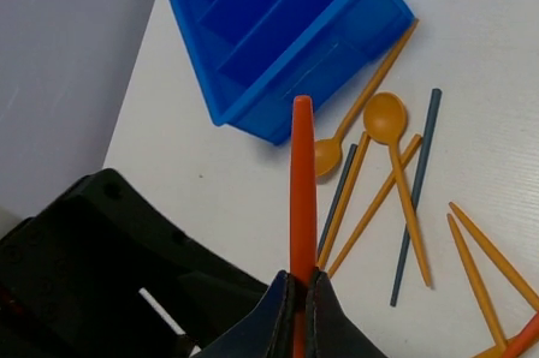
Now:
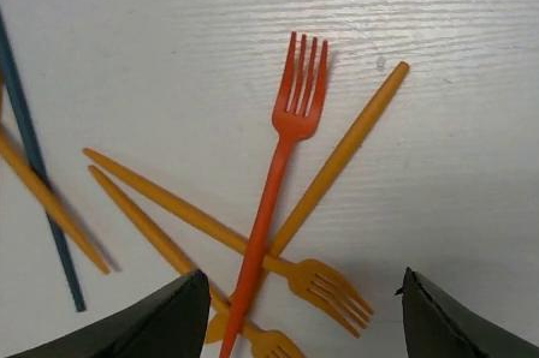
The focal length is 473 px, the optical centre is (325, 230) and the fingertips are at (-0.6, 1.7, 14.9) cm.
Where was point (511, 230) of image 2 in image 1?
out of view
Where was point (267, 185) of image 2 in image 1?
out of view
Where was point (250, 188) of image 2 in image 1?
out of view
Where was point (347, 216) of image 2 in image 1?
out of view
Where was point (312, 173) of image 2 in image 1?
out of view
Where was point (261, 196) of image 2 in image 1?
out of view
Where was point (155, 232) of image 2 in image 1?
[474, 271]
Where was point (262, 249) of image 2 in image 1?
out of view
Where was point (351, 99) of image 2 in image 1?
out of view
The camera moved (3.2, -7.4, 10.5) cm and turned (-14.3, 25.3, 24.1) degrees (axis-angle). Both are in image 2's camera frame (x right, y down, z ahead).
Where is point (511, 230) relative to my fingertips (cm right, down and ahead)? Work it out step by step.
Same point in image 1: out of view, so can't triangulate
Depth by eye ≈ 22.5 cm
Right of the camera = (x - centre x) * depth / focal length = (511 - 325) * 22.5 / 473 = 8.8 cm
Down from the camera = (y - centre y) * depth / focal length = (230 - 230) * 22.5 / 473 = 0.0 cm
Offset = (right, down, depth) - fingertips = (8.8, 0.0, 22.5) - (-0.6, 1.7, 14.9) = (9.4, -1.7, 7.6) cm
Is that point where the fingertips would close? no
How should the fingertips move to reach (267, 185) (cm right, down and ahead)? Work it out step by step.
Same point in image 1: out of view, so can't triangulate
Depth by eye ≈ 23.1 cm
Right of the camera = (x - centre x) * depth / focal length = (267 - 325) * 23.1 / 473 = -2.8 cm
Down from the camera = (y - centre y) * depth / focal length = (185 - 230) * 23.1 / 473 = -2.2 cm
Offset = (right, down, depth) - fingertips = (-2.8, -2.2, 23.1) - (-0.6, 1.7, 14.9) = (-2.2, -3.9, 8.2) cm
Is that point where the fingertips would close? no
